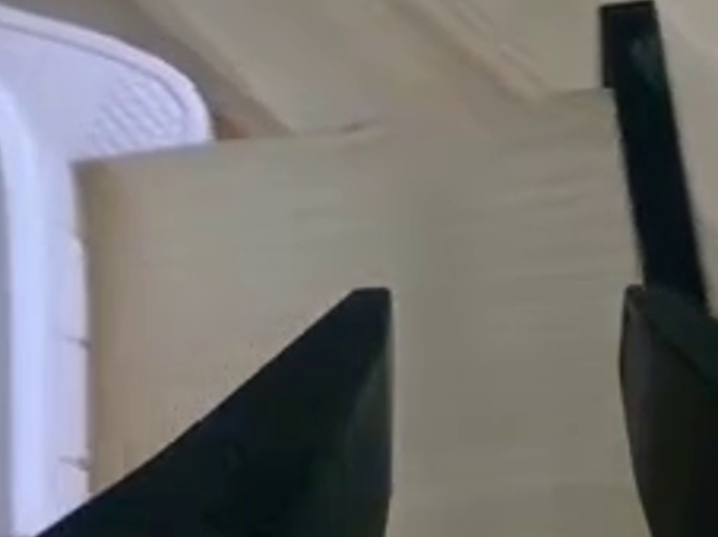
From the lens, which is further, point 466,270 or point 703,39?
point 703,39

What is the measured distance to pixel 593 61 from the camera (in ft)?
1.27

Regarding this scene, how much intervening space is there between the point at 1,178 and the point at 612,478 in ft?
0.45

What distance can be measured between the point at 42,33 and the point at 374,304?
1.090 ft

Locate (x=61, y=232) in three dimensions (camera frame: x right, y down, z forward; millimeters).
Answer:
(-64, -8, 225)

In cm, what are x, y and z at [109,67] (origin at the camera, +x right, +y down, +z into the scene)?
(-9.5, -7.7, 39.1)

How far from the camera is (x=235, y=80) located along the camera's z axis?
42.3 centimetres

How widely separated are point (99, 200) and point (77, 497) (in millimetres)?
68

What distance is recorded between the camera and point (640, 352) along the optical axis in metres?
0.10

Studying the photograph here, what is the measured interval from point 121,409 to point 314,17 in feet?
0.78

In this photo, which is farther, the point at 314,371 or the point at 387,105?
the point at 387,105

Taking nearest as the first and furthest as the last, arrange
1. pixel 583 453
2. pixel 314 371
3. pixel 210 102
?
1. pixel 314 371
2. pixel 583 453
3. pixel 210 102

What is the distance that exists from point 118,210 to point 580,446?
11.8 cm

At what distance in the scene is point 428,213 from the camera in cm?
22.6

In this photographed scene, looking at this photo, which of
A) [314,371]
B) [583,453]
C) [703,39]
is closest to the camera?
[314,371]

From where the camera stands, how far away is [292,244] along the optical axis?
0.761 ft

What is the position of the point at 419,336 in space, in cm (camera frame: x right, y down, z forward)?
(1.3, 1.4, 22.0)

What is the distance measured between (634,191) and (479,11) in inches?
9.49

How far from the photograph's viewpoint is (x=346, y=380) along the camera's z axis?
8.2cm

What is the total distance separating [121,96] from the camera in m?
0.39

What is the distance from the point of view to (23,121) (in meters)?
0.22

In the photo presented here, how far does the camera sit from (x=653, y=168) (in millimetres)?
182
